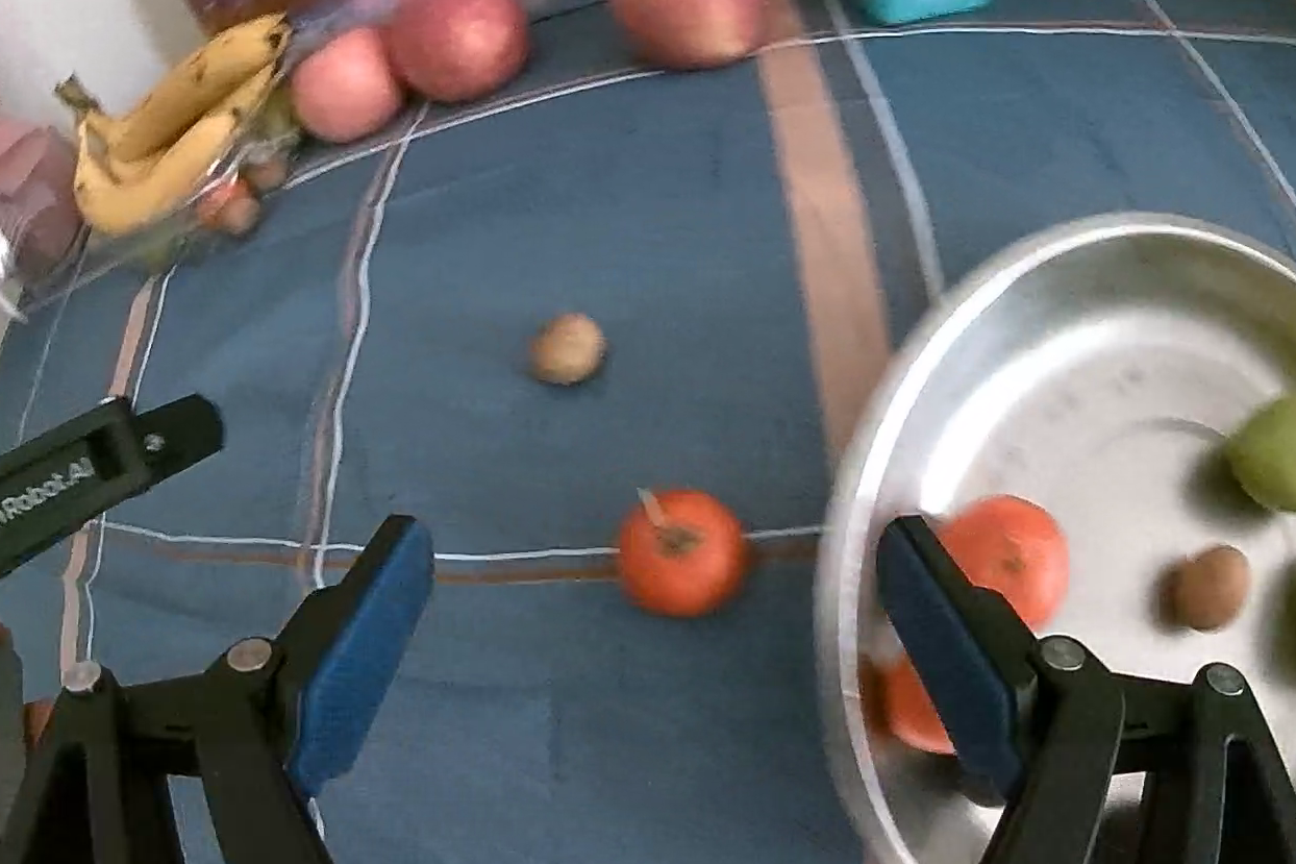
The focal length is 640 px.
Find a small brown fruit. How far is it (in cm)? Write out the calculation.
Location: (569, 347)
Edge pixels: (530, 349), (605, 349)
Size in pixels = 605 − 530 = 75 px
Real size ≈ 2.5 cm
Depth = focal length × real size / size in pixels = 640 × 2.5 / 75 = 21.3 cm
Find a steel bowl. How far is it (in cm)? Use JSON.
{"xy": [1083, 375], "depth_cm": 17.2}
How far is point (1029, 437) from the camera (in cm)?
17.0
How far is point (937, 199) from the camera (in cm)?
21.0
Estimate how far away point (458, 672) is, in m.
0.182
